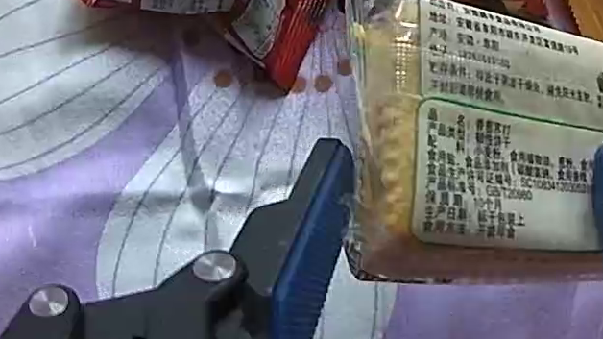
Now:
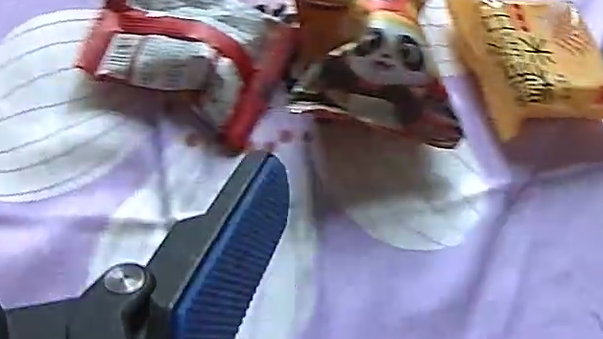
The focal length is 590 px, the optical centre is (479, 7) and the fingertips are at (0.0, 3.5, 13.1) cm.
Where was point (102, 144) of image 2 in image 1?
[104, 92]
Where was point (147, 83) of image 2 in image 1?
[162, 6]
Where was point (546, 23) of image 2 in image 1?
out of view
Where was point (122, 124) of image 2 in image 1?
[129, 63]
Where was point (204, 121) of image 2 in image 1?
[238, 53]
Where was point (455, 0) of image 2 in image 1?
out of view
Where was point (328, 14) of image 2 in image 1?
out of view
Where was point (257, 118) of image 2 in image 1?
[307, 46]
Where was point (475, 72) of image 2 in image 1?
out of view
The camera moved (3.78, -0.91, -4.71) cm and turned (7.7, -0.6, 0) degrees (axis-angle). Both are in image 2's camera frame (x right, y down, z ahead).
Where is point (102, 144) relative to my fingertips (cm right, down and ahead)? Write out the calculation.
Match in image 1: (104, 92)
Lens distortion: too large to triangulate
Estimated depth ≈ 18.1 cm
Right of the camera ≈ -13.9 cm
Down from the camera ≈ 5.1 cm
Offset = (right, down, depth) - fingertips = (-13.9, 5.1, 18.1) - (0.0, 3.5, 13.1) = (-13.9, 1.6, 5.0) cm
Would the fingertips close on that exact spot? no
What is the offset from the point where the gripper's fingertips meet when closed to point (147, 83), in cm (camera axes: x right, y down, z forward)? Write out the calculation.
Match in image 1: (162, 6)
Lens distortion: too large to triangulate
Estimated depth ≈ 19.7 cm
Right of the camera ≈ -12.6 cm
Down from the camera ≈ 2.9 cm
Offset = (right, down, depth) - fingertips = (-12.6, 2.9, 19.7) - (0.0, 3.5, 13.1) = (-12.6, -0.6, 6.6) cm
Would the fingertips close on that exact spot? no
